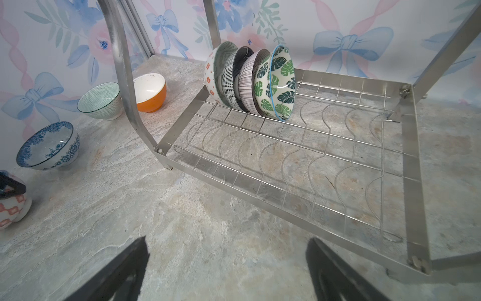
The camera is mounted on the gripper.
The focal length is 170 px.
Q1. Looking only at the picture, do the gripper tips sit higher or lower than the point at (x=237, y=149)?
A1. The gripper tips are lower in the picture.

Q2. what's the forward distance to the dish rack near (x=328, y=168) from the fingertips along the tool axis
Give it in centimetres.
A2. About 19.0 centimetres along the axis.

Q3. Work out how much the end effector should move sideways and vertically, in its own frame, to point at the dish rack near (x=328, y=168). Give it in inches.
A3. The sideways and vertical offset from the gripper's axis to the dish rack near (x=328, y=168) is 7.2 inches to the right and 2.9 inches down.

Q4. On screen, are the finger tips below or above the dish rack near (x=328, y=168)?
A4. The finger tips appear below the dish rack near (x=328, y=168) in the picture.

